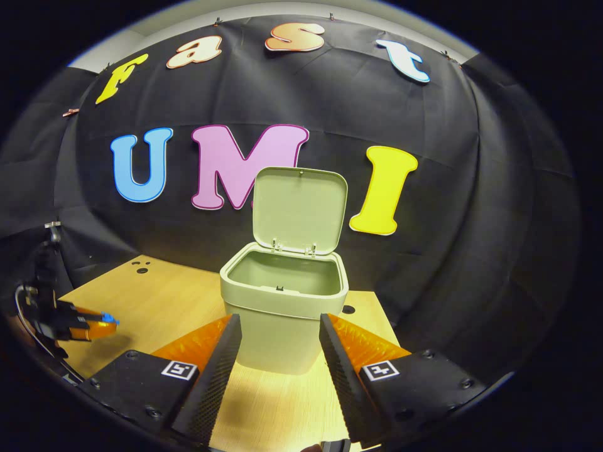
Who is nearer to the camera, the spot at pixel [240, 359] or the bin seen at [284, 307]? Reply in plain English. The bin seen at [284, 307], it seems.
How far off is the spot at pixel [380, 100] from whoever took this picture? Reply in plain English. Around 17.6 inches.
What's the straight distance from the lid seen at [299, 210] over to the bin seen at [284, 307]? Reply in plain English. ~9.2 inches
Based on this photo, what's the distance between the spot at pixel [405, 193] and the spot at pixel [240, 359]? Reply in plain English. They're about 26.0 inches apart.
